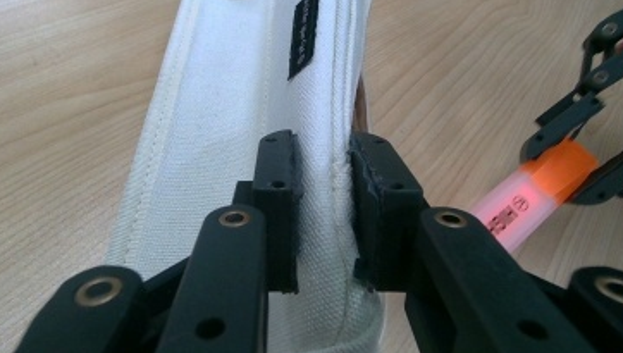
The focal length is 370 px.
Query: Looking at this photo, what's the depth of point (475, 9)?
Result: 33.6cm
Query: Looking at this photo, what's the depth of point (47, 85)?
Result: 17.8cm
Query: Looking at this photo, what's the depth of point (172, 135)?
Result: 17.9cm
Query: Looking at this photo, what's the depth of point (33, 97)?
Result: 17.3cm
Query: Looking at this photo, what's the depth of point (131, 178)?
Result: 16.6cm
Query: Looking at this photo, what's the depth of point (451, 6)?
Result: 32.7cm
